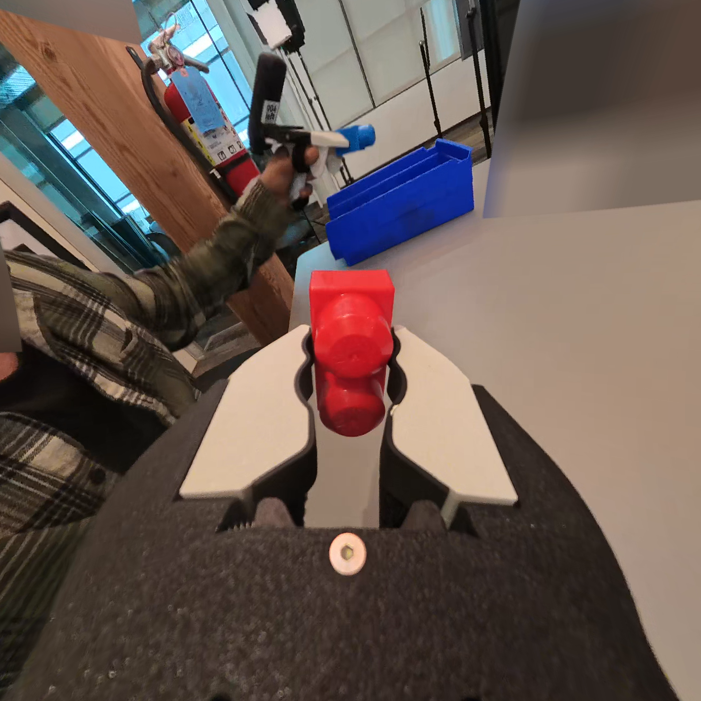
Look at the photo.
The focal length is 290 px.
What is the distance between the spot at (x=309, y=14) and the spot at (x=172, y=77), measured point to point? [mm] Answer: Best guess: 4550 mm.
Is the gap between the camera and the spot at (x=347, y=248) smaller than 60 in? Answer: yes
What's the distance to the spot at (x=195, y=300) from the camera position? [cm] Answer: 52.0 cm from the camera.
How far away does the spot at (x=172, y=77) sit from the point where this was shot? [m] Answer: Its depth is about 0.617 m.
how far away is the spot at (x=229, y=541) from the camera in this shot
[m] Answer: That's 0.050 m.
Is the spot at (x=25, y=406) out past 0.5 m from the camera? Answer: no
